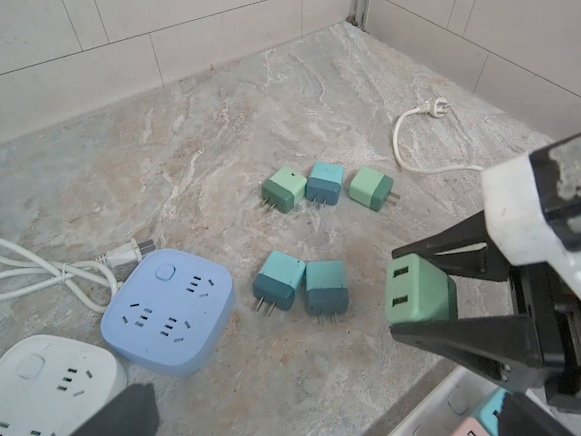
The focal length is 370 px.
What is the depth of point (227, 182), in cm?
48.9
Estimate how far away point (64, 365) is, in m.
0.30
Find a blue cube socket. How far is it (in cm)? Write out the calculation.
Pixel: (327, 175)
Endpoints: (320, 203), (329, 164)
Size in pixels = sqrt((329 - 320)^2 + (203 - 164)^2) = 40 px
Physical size ≈ 4.9 cm
Distance from the camera = focal length * physical size / size in pixels = 370 * 4.9 / 40 = 45.3 cm
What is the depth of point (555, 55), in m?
0.62
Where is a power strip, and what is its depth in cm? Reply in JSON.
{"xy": [53, 379], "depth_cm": 29.6}
